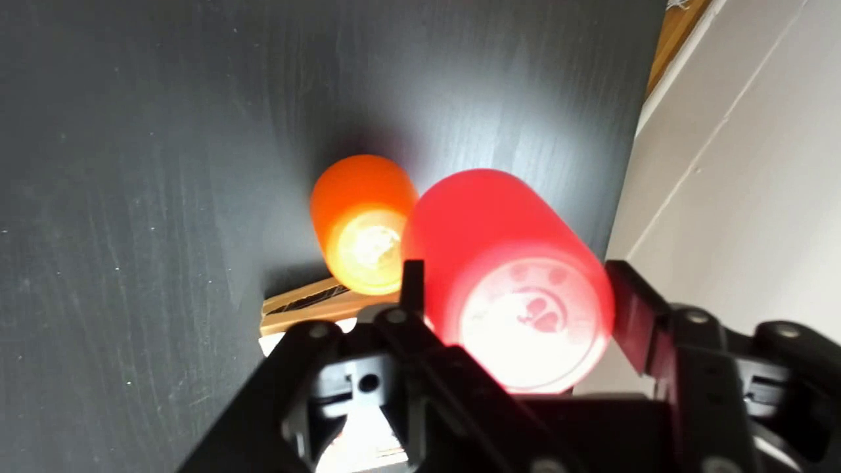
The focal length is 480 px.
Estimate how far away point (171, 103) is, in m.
0.29
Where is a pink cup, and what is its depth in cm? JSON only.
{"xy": [489, 221], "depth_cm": 16.2}
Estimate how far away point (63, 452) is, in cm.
35.0
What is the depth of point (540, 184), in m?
0.36
